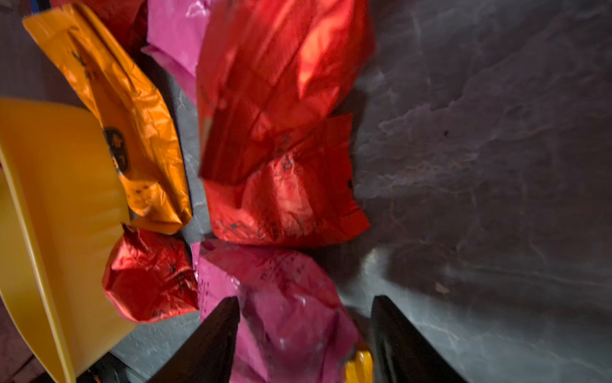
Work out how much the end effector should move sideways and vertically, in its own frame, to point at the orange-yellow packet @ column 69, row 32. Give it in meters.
It's 0.122 m left and 0.106 m up in the gripper's frame.
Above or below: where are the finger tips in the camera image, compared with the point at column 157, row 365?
In the camera image, the finger tips are above the point at column 157, row 365.
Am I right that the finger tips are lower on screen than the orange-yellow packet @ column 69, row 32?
Yes.
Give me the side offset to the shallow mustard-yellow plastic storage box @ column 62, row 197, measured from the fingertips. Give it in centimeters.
My estimate is 16.9 cm left.
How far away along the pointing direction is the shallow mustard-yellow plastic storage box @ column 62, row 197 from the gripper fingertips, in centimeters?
6.8 cm more.
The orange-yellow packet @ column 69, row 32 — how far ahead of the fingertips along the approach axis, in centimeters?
6.9 cm more.
